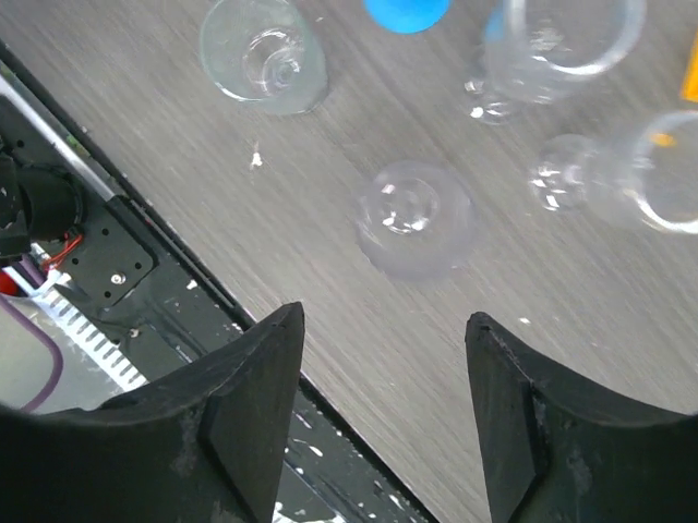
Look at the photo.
lens-to-point 610,323 distance: 16.1 inches
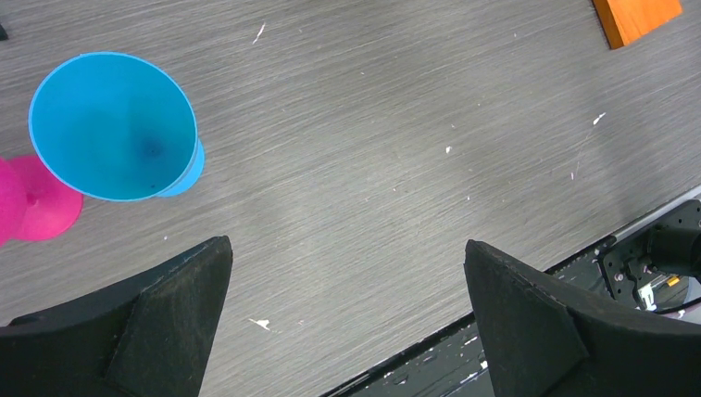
lens-to-point 479,364 distance: 18.8 inches
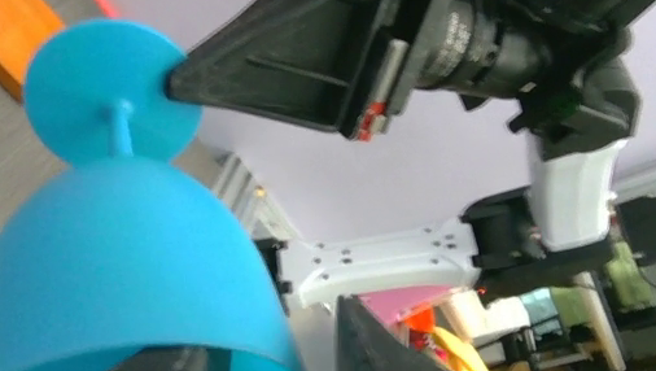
lens-to-point 427,130 distance: 32.5 inches
